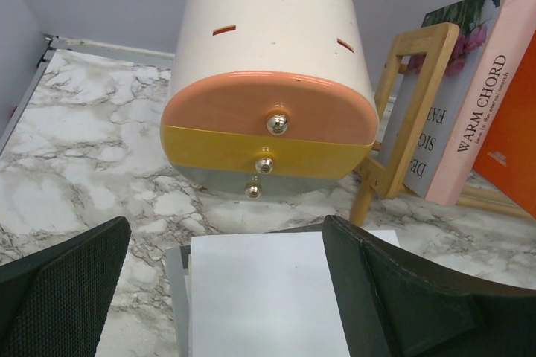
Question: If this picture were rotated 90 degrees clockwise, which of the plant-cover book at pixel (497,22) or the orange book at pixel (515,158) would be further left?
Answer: The orange book.

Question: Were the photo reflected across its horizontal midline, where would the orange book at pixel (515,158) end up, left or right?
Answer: Right.

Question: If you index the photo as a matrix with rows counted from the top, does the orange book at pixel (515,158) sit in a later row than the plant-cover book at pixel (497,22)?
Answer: Yes.

